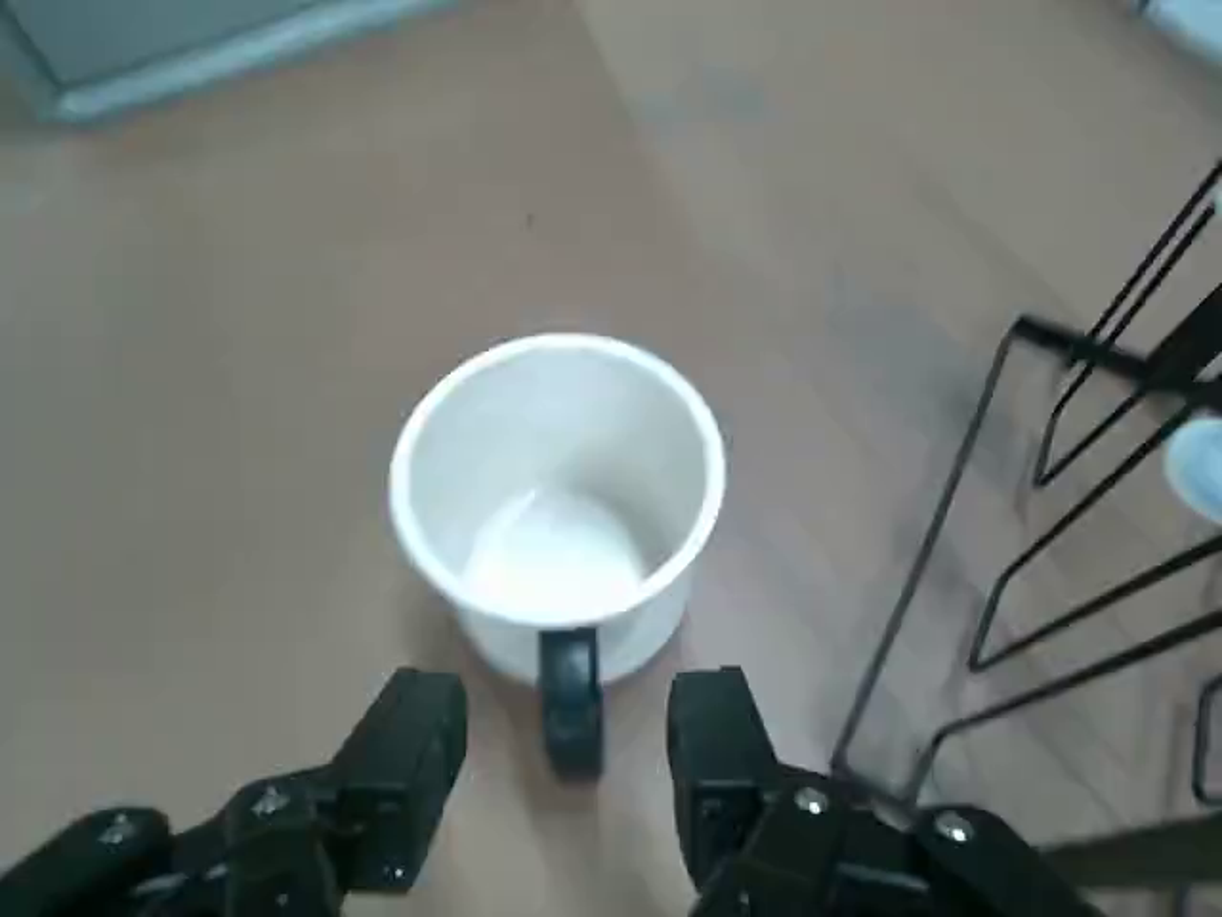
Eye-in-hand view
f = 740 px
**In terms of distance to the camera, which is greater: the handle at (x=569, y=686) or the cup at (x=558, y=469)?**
The cup

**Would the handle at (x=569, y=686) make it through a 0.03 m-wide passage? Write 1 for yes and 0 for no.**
1

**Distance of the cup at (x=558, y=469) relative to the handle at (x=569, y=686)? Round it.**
11 cm

